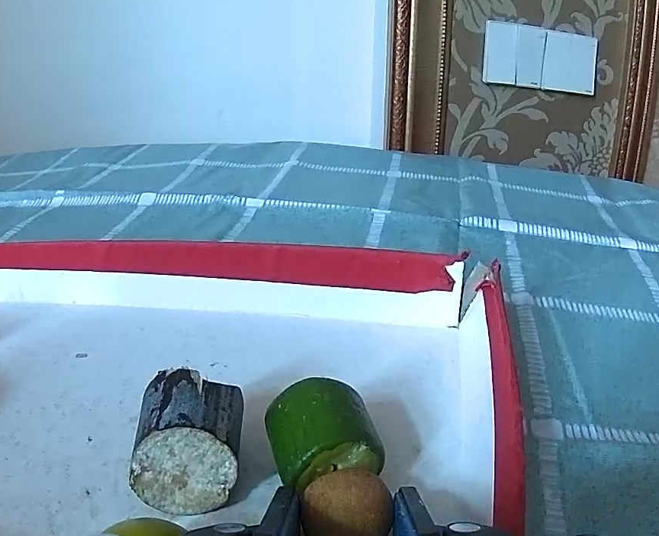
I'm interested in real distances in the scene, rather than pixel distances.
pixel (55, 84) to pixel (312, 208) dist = 58.0 cm
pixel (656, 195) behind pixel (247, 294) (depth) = 20.4 cm
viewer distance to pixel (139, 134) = 80.3 cm
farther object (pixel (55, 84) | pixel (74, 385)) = pixel (55, 84)
